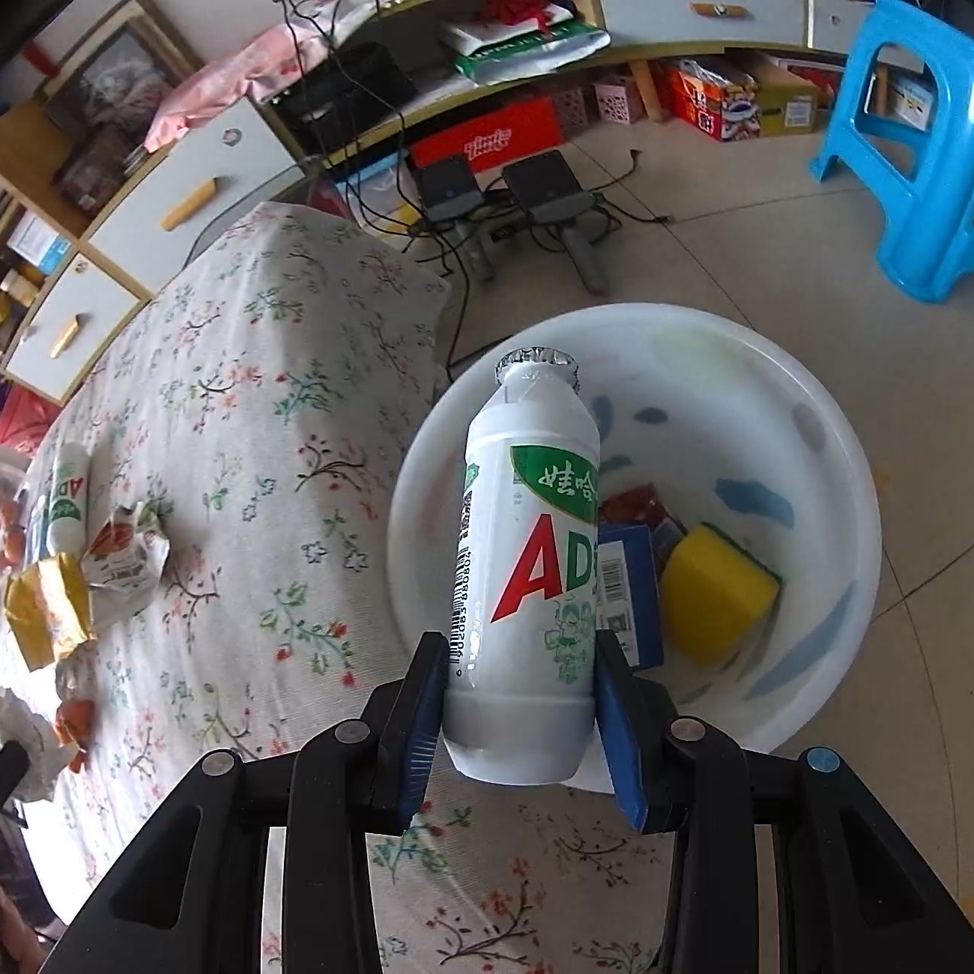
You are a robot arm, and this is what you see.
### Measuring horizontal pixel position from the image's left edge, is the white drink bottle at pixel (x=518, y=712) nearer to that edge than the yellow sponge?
Yes

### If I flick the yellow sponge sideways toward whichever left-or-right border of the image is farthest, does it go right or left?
Left

